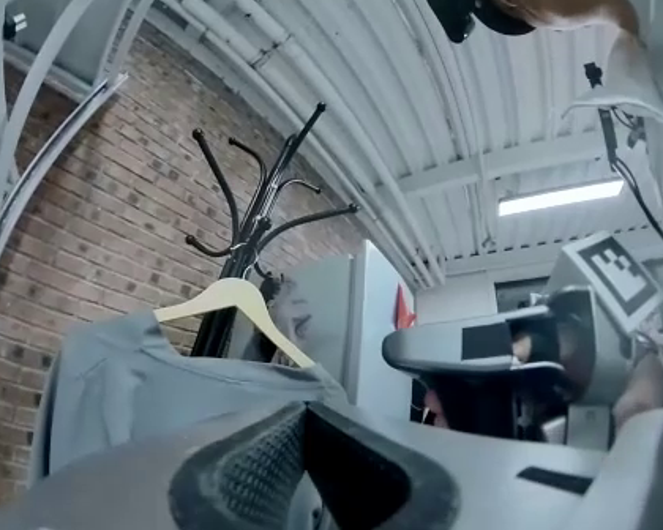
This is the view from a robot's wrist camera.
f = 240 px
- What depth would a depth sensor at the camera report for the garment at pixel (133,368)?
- approximately 22.5 centimetres
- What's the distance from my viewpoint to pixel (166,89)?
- approximately 82.0 centimetres
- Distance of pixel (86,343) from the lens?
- approximately 19.9 centimetres
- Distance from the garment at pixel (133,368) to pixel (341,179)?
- approximately 173.6 centimetres
